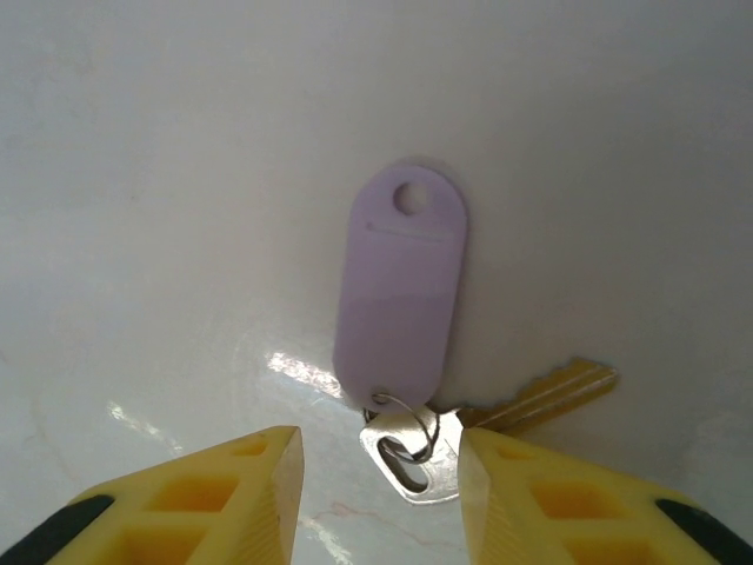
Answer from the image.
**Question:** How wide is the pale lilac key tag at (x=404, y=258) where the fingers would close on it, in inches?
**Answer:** Approximately 0.9in.

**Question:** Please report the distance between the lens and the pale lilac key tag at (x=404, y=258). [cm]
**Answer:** The camera is 9.0cm from the pale lilac key tag at (x=404, y=258).

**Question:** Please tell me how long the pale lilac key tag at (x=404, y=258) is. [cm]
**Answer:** About 5.1cm.

